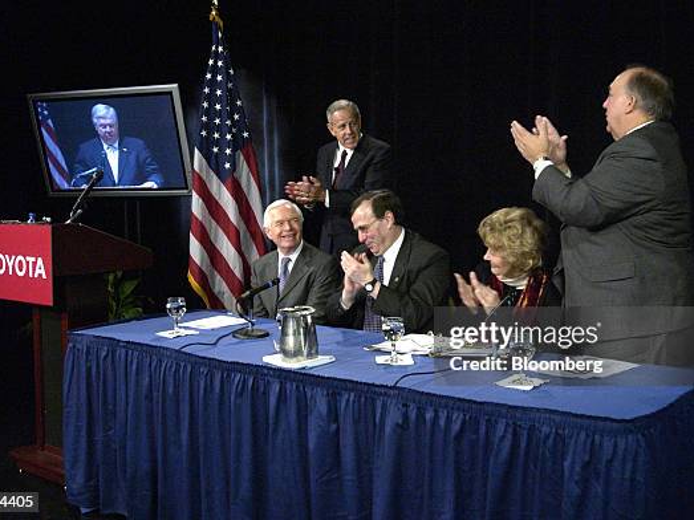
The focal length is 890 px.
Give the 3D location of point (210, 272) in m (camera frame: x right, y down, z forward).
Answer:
(-0.73, 0.07, 4.73)

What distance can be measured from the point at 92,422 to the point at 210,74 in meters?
2.38

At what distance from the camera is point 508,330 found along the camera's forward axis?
2688 mm

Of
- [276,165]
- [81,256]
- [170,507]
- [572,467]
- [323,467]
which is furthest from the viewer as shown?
[276,165]

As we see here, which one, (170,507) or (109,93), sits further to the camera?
(109,93)

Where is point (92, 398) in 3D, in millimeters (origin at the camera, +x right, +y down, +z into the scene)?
(-972, 529, 3406)

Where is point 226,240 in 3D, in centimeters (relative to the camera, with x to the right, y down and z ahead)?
(-65, -10, 482)

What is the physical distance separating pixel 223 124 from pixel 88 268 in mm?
1605

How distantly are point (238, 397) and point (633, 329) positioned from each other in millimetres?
1270

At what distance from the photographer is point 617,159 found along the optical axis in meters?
2.75

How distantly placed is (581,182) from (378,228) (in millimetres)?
965

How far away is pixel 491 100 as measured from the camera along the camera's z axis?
195 inches

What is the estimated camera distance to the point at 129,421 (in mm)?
3220

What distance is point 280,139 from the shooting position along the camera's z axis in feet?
20.4

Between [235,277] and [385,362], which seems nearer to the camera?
[385,362]

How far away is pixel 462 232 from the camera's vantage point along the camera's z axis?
515cm

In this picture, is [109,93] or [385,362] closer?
[385,362]

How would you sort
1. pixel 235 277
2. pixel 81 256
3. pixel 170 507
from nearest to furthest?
1. pixel 170 507
2. pixel 81 256
3. pixel 235 277

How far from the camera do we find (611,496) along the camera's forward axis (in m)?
2.03

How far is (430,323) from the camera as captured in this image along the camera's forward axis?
11.4ft

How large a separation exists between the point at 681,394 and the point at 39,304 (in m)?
2.52

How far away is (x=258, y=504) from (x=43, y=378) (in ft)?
4.84

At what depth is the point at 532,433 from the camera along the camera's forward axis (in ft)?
7.12
